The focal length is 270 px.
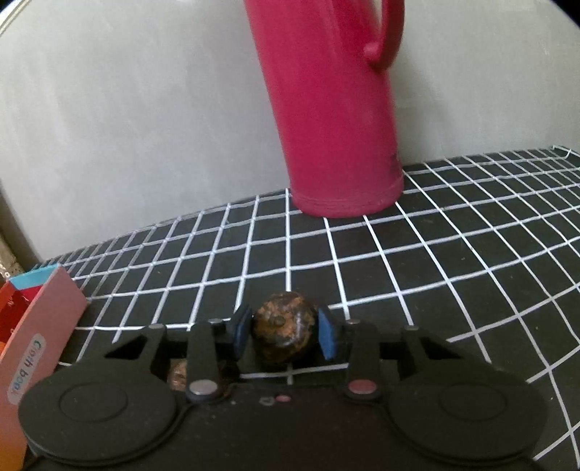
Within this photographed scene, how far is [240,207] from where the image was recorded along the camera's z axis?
13.04 inches

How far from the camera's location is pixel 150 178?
356mm

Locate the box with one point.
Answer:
[40, 325]

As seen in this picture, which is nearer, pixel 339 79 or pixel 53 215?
pixel 339 79

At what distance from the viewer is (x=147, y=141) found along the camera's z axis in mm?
326

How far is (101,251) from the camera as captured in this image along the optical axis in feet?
1.124

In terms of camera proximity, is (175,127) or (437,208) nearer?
(437,208)

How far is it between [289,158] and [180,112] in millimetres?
173

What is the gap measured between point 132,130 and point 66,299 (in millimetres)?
246

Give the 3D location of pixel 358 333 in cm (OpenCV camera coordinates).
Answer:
(2.5, 2.9, 8.3)

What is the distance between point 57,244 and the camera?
0.421 m

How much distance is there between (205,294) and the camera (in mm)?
210

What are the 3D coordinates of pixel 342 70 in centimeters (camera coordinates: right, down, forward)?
(4.8, -14.1, 18.0)

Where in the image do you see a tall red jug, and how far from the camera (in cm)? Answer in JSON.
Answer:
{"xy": [337, 109], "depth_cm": 20.0}

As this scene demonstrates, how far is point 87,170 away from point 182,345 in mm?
413

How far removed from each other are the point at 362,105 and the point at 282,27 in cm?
9.7

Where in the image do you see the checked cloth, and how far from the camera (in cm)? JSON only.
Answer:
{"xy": [363, 261], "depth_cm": 19.6}

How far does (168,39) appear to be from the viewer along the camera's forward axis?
249 millimetres

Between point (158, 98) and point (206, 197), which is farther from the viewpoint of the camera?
point (206, 197)

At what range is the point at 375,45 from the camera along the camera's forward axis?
0.159m
